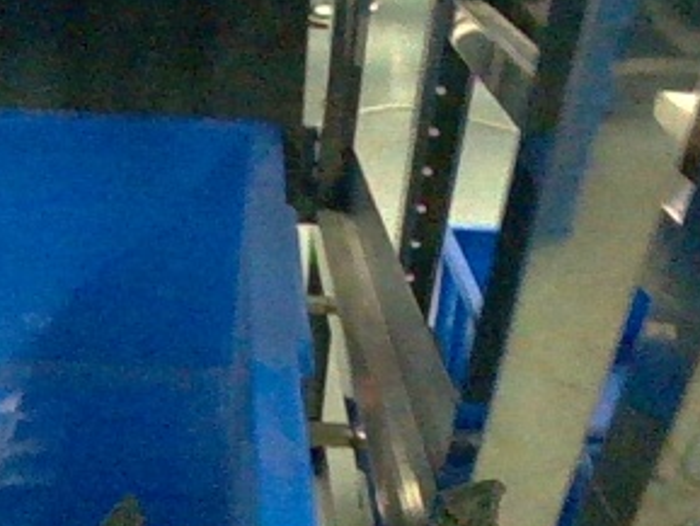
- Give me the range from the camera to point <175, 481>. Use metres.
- 0.522 metres.
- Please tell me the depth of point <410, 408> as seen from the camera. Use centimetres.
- 60.5 centimetres.
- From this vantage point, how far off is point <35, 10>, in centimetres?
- 51.8 centimetres.
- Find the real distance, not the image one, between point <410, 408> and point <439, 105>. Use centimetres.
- 47.0 centimetres.
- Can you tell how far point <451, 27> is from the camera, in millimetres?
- 949 millimetres.
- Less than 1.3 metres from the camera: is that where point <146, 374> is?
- Yep.
